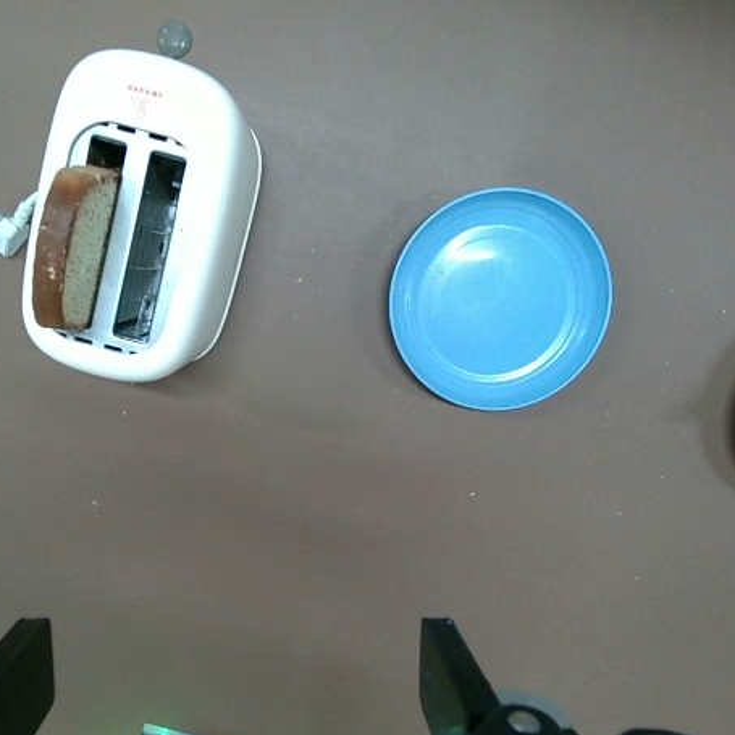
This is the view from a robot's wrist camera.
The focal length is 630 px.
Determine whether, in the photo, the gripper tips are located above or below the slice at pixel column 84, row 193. below
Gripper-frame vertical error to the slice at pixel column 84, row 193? up 162 mm
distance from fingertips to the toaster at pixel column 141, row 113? 355 mm
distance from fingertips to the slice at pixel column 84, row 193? 291 mm
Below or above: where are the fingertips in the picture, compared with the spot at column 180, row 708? above
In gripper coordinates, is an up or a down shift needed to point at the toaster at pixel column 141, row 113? up
